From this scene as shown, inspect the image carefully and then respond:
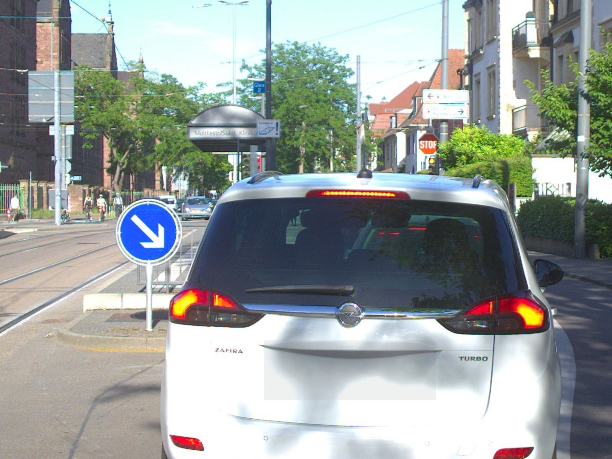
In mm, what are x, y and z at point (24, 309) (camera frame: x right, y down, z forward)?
(-3708, 1040, 19825)

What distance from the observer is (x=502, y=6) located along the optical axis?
230ft

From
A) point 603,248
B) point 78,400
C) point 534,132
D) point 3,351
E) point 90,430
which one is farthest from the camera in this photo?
point 534,132

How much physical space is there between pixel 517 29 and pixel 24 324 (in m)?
51.3

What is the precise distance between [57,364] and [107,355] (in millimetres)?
929

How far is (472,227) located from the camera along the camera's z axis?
6395 mm

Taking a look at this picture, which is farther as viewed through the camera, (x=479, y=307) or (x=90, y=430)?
(x=90, y=430)

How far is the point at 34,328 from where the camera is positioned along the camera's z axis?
17045mm

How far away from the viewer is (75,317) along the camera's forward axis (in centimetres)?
1834

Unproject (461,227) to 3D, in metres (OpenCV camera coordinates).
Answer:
(0.67, -0.01, 6.42)

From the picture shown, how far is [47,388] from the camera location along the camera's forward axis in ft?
38.9

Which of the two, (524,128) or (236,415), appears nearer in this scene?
(236,415)

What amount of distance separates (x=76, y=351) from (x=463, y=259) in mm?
8819

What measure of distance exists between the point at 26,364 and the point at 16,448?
14.6ft

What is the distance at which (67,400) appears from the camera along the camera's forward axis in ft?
36.7

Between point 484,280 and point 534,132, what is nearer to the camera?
point 484,280

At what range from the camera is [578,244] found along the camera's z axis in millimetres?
37210

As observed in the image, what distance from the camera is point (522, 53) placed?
218ft

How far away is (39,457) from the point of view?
8.73 m

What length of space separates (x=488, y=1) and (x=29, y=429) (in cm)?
6564

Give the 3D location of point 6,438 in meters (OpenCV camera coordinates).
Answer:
(-1.87, 1.30, 9.42)

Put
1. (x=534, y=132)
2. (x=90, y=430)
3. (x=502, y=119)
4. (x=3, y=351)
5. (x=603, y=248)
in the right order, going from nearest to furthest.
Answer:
1. (x=90, y=430)
2. (x=3, y=351)
3. (x=603, y=248)
4. (x=534, y=132)
5. (x=502, y=119)

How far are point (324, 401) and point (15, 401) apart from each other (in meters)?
5.41
